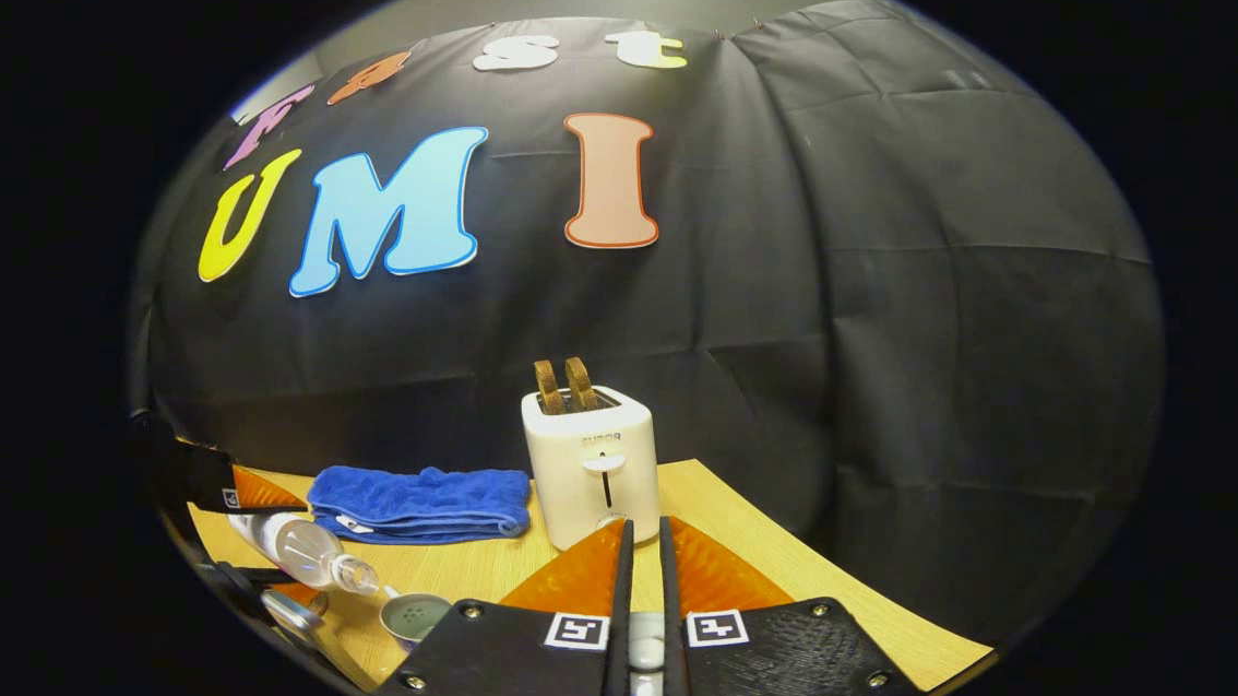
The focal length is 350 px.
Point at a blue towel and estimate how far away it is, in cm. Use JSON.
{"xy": [435, 507], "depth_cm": 34.2}
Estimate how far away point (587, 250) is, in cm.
51.2
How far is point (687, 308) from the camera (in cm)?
57.5
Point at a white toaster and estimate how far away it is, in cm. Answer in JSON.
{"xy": [590, 445], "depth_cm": 29.7}
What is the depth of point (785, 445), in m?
0.53
